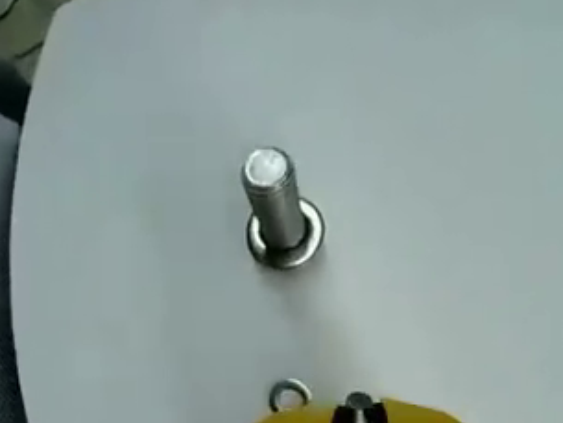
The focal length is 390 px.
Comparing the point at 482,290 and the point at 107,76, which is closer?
the point at 482,290

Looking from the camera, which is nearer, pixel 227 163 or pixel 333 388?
pixel 333 388

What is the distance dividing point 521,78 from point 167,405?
0.303m

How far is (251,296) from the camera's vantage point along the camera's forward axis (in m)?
0.185

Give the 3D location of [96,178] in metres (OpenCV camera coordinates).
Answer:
(-0.122, -0.023, 0.237)

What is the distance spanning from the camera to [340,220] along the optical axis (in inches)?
7.77

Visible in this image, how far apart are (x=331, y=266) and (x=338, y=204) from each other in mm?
35

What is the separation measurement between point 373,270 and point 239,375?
8.1 cm

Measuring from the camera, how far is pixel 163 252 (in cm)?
20.3

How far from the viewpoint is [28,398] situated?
17.4 cm

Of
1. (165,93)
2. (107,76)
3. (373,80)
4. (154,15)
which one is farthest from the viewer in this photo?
(154,15)

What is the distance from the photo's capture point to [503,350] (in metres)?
0.154

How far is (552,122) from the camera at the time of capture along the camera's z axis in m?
0.211

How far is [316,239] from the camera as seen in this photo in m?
0.175

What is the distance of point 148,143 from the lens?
24.3cm

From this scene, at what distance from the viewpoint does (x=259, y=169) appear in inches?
5.38

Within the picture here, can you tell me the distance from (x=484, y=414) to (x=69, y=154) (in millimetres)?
301

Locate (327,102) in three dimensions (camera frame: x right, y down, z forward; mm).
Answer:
(28, -68, 238)

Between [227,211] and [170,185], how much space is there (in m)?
0.042

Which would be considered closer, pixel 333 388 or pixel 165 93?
pixel 333 388

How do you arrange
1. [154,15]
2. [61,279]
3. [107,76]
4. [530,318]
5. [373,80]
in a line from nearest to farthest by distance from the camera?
[530,318]
[61,279]
[373,80]
[107,76]
[154,15]

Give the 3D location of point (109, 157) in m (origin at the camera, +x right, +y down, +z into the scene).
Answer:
(-0.116, -0.036, 0.243)

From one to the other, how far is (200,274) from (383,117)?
0.456ft
